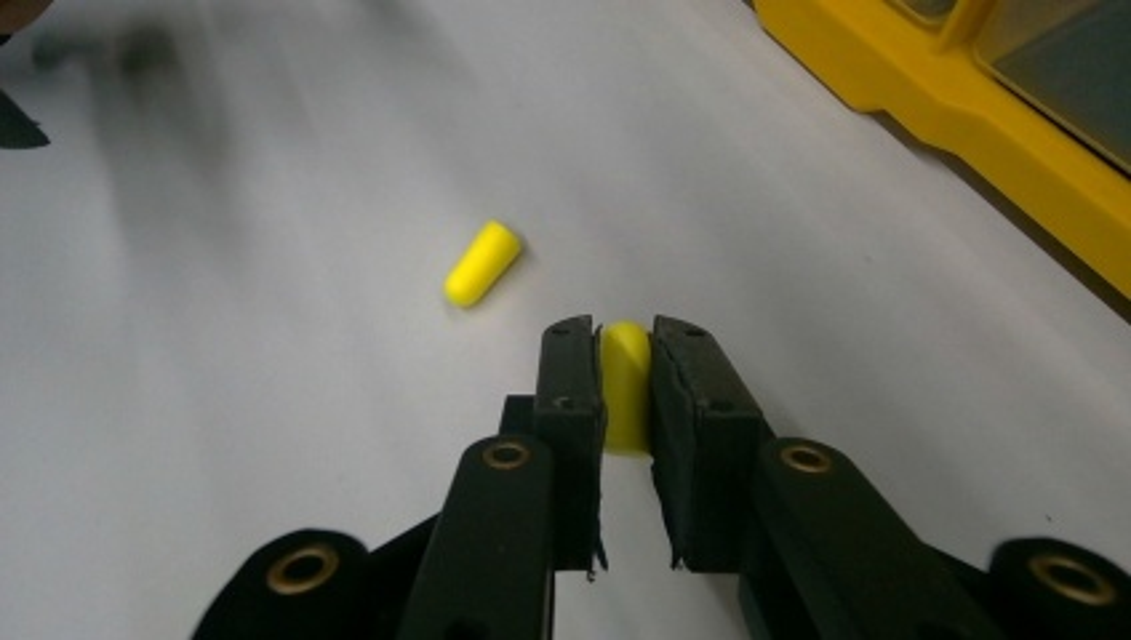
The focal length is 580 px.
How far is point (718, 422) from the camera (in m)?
0.069
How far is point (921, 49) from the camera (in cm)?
15.7
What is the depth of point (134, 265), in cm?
18.9
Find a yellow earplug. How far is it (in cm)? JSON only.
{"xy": [492, 252], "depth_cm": 16.1}
